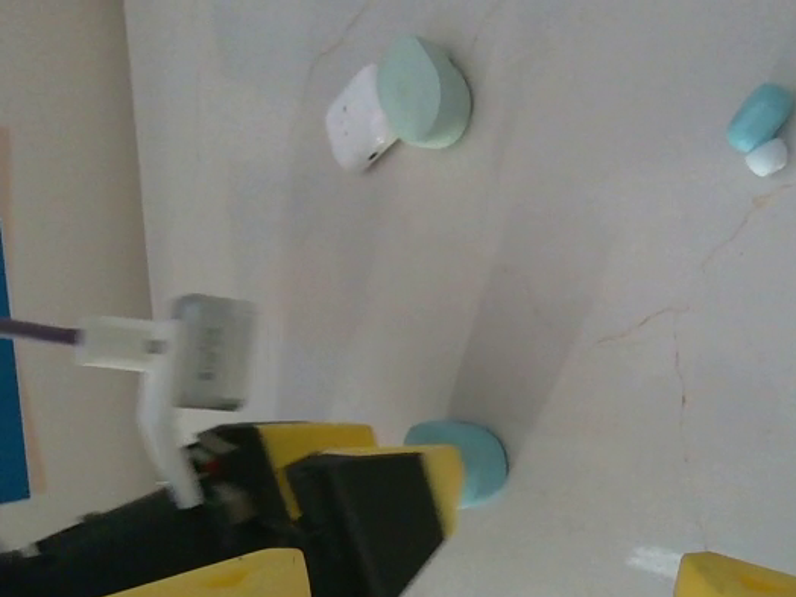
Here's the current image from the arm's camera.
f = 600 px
[request] To decrease the gap between the white earbud @ (x=767, y=155) and the pale green disc by moving only the white earbud @ (x=767, y=155), do I sweep it left or right in the image?
[reply] Left.
[request] Suppose a toss meant for the pale green disc hit the teal earbud @ (x=760, y=114) instead. Did it go wide to the right or left of the target, as seen by the camera?
[reply] Right.
[request] If both were the same real size, which would look smaller in the photo: the white earbud @ (x=767, y=155) or the pale green disc?
[reply] The pale green disc.
[request] First claim: the white earbud @ (x=767, y=155) is nearer the camera than the pale green disc. Second claim: the pale green disc is nearer the camera than the white earbud @ (x=767, y=155). Which is false, the second claim or the first claim?
[reply] The second claim.
